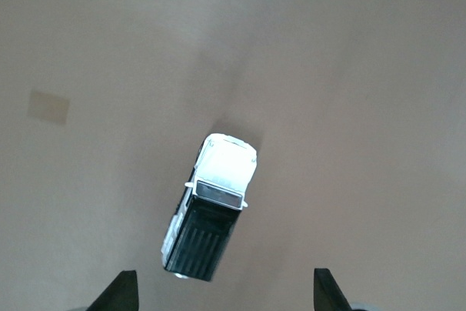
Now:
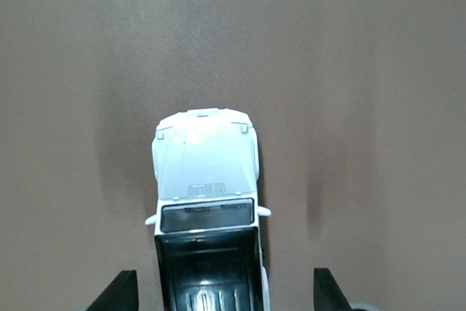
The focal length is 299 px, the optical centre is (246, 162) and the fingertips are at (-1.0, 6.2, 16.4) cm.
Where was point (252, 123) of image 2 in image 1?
[256, 159]
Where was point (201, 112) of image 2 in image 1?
[235, 142]
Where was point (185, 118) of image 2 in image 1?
[227, 142]
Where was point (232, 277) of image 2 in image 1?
[219, 228]
